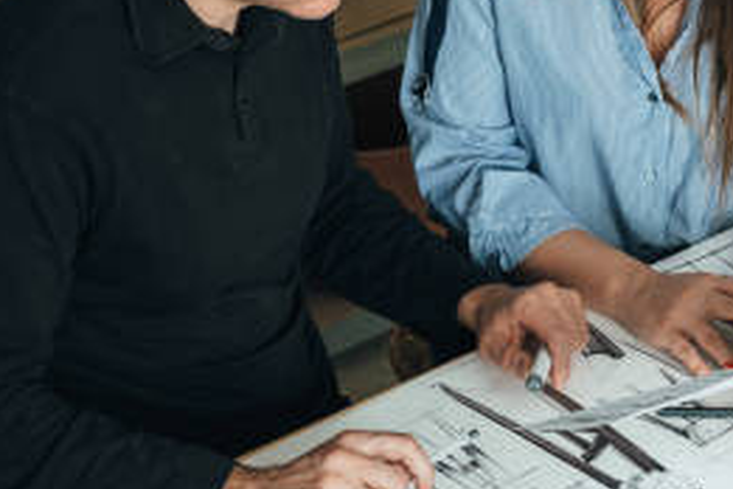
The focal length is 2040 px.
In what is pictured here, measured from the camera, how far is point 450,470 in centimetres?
163

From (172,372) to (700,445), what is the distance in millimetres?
465

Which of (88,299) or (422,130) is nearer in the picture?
(88,299)

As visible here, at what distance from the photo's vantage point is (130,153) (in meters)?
1.64

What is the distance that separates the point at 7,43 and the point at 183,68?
149 millimetres

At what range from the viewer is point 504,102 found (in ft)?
7.13

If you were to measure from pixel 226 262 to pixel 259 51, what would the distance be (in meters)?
0.19

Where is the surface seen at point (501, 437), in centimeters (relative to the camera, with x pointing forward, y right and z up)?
(168, 11, -16)

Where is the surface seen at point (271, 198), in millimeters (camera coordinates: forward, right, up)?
(1775, -83, 40)

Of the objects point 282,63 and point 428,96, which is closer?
point 282,63

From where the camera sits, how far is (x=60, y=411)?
1.59 metres

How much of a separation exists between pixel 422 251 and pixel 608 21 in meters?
0.33

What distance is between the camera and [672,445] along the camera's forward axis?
167 centimetres

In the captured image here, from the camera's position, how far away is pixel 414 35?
2196 mm

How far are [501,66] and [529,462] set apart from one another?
2.09 feet

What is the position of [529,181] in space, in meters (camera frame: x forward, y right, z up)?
(2.13, 0.17, 0.07)

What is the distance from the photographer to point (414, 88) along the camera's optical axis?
2197 millimetres

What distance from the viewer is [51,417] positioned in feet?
5.20

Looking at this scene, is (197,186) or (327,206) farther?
(327,206)

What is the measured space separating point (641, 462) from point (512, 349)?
192 mm

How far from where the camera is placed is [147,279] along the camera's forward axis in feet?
5.66
